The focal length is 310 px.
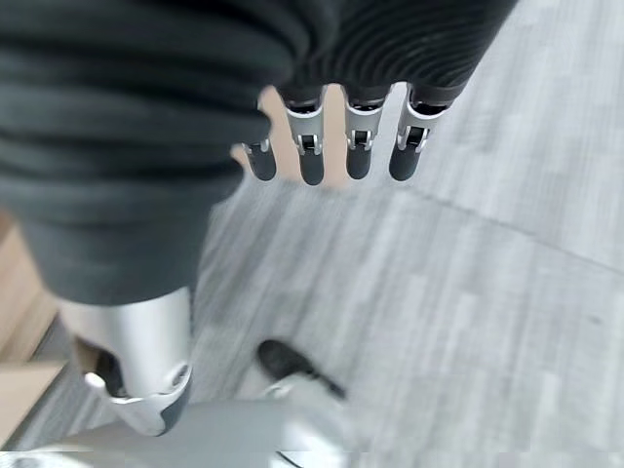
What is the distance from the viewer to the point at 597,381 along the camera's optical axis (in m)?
0.593

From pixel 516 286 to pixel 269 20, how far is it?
76.4 centimetres

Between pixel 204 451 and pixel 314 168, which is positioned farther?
pixel 204 451

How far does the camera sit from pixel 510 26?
0.846 meters

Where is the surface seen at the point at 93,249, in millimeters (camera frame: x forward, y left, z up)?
(59, 39, 0)

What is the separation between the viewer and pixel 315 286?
63.9 centimetres

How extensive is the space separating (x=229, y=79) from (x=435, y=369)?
0.668m

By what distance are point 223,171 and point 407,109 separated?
0.314 ft

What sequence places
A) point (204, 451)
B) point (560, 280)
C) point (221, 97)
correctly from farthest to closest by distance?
point (560, 280)
point (204, 451)
point (221, 97)

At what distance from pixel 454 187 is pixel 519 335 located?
340 millimetres

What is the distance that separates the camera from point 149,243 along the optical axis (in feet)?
0.206

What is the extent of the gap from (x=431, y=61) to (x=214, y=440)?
10.08 inches

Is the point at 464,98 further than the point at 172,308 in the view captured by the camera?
Yes

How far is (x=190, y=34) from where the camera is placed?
46 millimetres

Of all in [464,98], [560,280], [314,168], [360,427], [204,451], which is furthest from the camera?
[464,98]

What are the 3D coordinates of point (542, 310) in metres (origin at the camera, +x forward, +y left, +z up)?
(0.631, -0.513, -0.127)

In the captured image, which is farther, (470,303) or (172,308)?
(470,303)

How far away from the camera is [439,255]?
660 millimetres

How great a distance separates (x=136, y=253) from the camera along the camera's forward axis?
63 millimetres

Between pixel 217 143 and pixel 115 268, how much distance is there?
3.3 cm

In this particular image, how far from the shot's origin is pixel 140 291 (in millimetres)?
68

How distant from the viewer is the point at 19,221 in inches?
2.26

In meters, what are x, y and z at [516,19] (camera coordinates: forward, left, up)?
(0.856, -0.632, 0.660)
